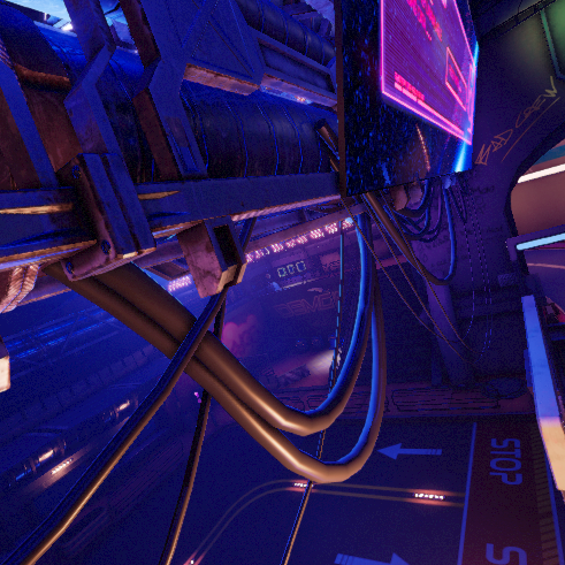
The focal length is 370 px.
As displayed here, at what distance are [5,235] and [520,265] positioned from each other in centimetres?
2364

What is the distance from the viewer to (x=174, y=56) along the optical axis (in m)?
1.84

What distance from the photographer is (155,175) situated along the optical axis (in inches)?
91.3

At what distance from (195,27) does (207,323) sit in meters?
1.73

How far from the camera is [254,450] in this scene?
21264 mm

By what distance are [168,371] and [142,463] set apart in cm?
2635

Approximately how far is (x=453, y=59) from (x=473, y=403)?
15.6m

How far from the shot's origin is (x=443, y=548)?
37.8ft

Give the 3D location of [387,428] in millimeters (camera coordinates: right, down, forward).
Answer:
(5366, 7433, 18676)

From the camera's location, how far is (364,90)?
3231mm

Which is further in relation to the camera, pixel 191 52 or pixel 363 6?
pixel 363 6

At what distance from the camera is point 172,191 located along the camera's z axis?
1581 mm

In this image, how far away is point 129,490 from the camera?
70.8 ft

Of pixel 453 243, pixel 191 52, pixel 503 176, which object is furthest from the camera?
pixel 503 176

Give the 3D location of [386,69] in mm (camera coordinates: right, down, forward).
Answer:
(1074, -2197, 3740)

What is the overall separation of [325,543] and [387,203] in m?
13.5

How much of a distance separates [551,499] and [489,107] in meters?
16.0

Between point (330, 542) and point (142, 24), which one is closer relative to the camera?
point (142, 24)

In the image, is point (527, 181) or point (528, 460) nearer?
point (528, 460)

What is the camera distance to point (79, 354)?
76.0 feet

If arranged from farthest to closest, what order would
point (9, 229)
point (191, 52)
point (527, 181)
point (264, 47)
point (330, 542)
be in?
point (527, 181)
point (330, 542)
point (264, 47)
point (191, 52)
point (9, 229)

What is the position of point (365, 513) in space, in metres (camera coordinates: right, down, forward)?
(3.17, 8.76, 13.96)

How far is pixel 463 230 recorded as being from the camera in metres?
18.7
